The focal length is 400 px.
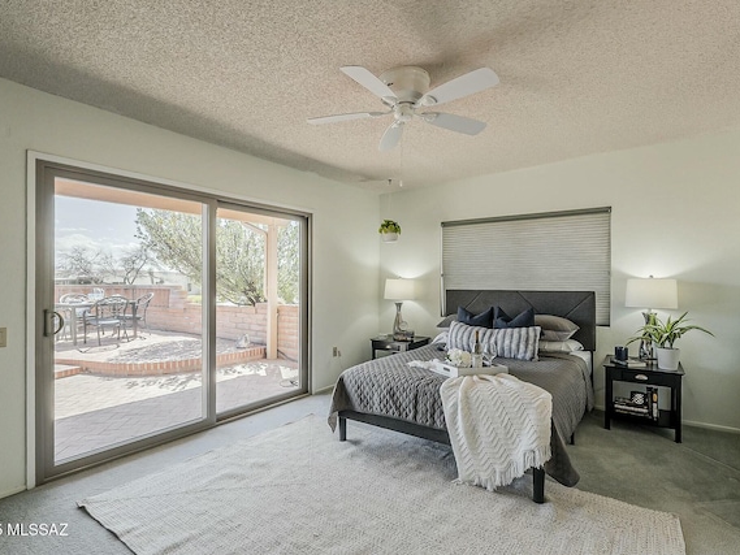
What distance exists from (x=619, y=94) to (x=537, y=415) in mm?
2237

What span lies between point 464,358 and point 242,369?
2.40m

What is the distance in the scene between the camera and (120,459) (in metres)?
3.00

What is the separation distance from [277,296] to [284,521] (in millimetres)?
2604

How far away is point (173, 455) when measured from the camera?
307 centimetres

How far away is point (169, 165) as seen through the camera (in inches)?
133

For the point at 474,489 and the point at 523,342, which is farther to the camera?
the point at 523,342

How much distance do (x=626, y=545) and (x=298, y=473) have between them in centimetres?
193

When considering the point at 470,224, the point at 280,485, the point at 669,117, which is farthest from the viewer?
the point at 470,224

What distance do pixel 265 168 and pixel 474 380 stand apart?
2984mm

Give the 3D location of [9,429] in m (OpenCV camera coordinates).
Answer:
(-2.30, 0.97, 2.53)

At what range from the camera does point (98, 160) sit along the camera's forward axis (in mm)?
2925

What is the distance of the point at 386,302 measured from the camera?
572 centimetres

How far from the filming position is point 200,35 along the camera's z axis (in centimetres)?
208

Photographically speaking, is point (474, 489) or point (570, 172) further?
point (570, 172)

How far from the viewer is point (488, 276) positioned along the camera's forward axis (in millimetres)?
4806

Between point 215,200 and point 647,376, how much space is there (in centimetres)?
412

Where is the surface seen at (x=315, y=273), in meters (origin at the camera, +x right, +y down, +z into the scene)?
(-0.65, -0.05, 4.74)

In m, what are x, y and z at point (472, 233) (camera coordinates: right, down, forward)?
(1.28, -0.55, 4.94)

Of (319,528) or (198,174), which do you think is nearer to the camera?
(319,528)

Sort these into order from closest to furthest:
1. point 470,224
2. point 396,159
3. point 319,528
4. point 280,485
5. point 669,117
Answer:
point 319,528 < point 280,485 < point 669,117 < point 396,159 < point 470,224

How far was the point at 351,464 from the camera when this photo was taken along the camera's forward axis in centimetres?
287

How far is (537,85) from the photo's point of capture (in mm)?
2600
